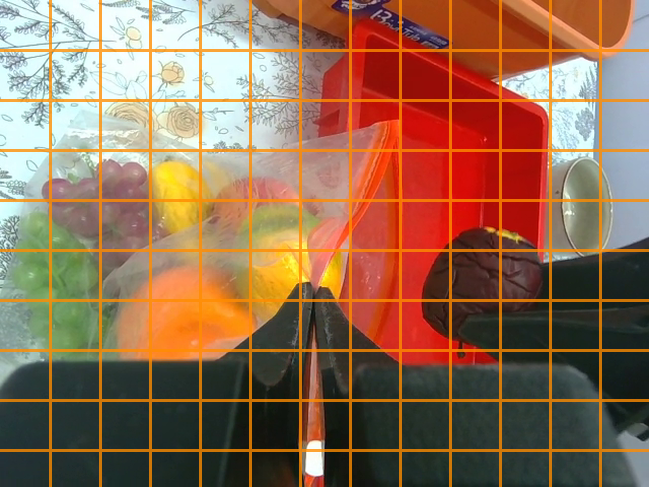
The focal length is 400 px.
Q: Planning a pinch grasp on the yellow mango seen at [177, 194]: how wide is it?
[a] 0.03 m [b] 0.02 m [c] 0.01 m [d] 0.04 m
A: d
